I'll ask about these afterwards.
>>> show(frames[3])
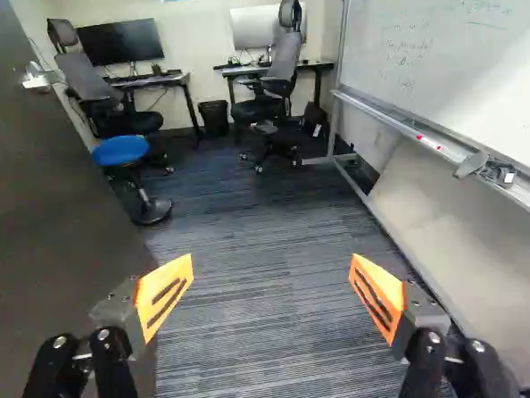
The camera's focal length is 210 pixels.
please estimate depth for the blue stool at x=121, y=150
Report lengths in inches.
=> 50.3
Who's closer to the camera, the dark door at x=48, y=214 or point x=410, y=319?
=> point x=410, y=319
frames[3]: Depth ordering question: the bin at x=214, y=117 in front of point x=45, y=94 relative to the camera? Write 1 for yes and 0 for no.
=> 0
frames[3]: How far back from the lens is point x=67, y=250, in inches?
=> 22.2
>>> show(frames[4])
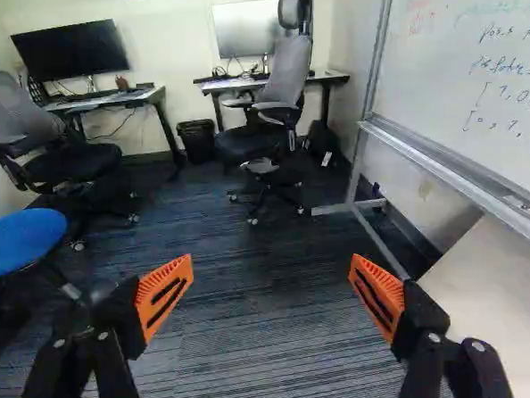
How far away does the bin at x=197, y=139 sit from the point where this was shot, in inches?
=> 88.2
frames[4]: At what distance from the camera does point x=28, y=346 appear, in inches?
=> 35.1
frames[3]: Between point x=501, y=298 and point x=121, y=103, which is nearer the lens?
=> point x=501, y=298
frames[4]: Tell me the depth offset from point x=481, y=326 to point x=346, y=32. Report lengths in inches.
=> 45.9
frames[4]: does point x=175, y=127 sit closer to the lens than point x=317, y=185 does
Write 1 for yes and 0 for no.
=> 0
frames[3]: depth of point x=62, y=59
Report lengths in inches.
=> 66.7
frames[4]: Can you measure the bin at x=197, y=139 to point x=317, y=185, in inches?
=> 51.4
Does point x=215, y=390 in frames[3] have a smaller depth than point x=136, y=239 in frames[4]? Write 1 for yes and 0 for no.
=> 1
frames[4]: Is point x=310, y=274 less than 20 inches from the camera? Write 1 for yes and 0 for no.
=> 0
